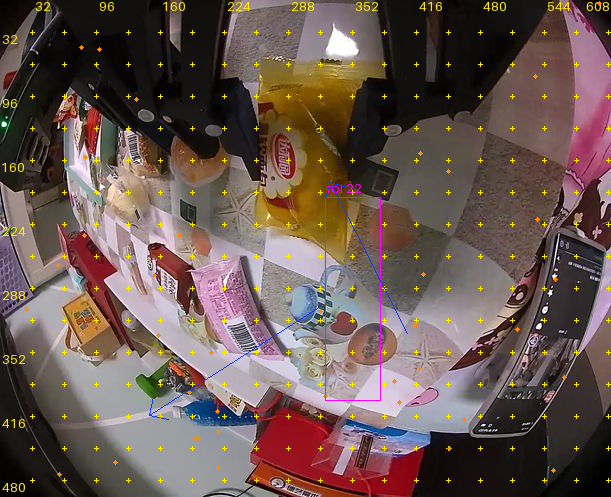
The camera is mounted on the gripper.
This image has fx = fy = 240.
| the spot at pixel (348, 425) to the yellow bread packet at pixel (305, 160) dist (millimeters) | 330 |
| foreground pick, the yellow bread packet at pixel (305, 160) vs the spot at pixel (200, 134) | yellow bread packet at pixel (305, 160) |
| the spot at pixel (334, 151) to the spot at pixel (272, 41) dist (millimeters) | 102 |
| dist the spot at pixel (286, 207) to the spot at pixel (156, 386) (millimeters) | 622 |
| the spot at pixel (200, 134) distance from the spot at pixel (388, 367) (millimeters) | 235 |
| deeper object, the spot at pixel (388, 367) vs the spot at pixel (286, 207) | spot at pixel (388, 367) |
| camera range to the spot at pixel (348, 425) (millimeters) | 238 |
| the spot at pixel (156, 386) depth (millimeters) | 408 |
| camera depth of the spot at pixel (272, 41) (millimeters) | 120 |
